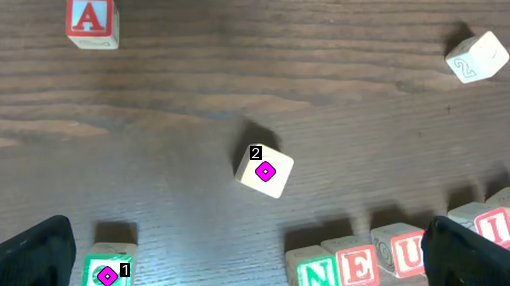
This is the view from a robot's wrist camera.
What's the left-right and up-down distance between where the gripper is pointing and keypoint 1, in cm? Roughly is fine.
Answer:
Adjust 9 centimeters to the left and 12 centimeters down.
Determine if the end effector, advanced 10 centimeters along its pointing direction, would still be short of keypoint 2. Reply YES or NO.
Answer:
YES.
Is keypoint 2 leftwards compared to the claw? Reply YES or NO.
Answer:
NO.
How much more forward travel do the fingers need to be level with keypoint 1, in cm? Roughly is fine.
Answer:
Roughly 9 centimeters ahead of the tips.
